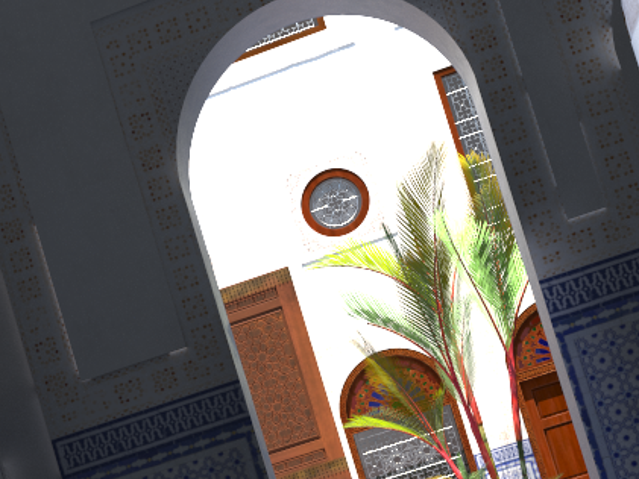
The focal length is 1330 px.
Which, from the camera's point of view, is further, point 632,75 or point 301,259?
point 301,259

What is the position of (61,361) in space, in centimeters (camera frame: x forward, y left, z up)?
(305, 59, -27)

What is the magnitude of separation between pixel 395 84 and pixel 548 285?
5102mm

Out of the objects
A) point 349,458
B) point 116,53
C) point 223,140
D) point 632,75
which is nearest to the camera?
point 632,75

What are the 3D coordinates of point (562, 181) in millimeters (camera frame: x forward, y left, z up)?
(3030, -517, 114)

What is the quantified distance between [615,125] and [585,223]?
22cm

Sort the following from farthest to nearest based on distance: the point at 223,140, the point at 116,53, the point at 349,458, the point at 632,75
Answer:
the point at 223,140
the point at 349,458
the point at 116,53
the point at 632,75

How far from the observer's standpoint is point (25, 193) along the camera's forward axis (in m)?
3.15

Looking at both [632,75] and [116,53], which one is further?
[116,53]

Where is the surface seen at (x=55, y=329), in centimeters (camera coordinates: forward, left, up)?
(307, 61, -20)

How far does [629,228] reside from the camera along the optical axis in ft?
9.85

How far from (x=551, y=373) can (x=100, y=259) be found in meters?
4.87

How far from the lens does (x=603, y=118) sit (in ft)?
10.0

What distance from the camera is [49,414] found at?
3.02 m

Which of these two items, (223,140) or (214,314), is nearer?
(214,314)

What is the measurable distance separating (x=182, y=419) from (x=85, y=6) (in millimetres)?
974

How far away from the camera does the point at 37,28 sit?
3228 mm

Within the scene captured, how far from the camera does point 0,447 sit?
3027 millimetres

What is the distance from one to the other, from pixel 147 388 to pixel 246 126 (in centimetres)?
510

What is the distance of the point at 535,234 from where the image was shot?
9.89 feet

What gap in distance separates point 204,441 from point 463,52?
3.34ft

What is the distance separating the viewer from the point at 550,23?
10.2 feet

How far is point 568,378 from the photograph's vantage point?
2790 mm
